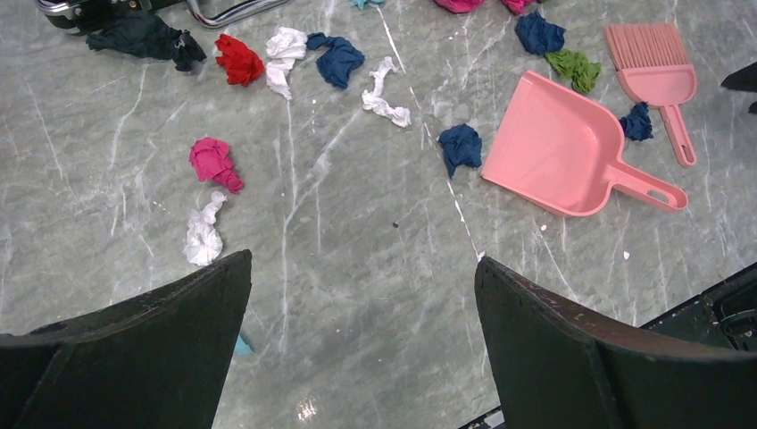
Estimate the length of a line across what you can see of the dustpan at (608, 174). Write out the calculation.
Actual size ≈ 19.7 cm
Endpoints: (502, 121), (678, 209)
Size in pixels = √((678 − 502)² + (209 − 121)²) = 197 px
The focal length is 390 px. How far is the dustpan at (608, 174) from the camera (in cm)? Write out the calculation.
Distance from the camera = focal length × actual size / size in pixels = 390 × 19.7 / 197 = 39.0 cm
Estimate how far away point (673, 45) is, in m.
0.510
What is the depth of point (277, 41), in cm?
34.9
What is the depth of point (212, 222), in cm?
31.6
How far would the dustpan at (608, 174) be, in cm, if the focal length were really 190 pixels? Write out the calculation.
Distance from the camera = focal length × actual size / size in pixels = 190 × 19.7 / 197 = 19.0 cm
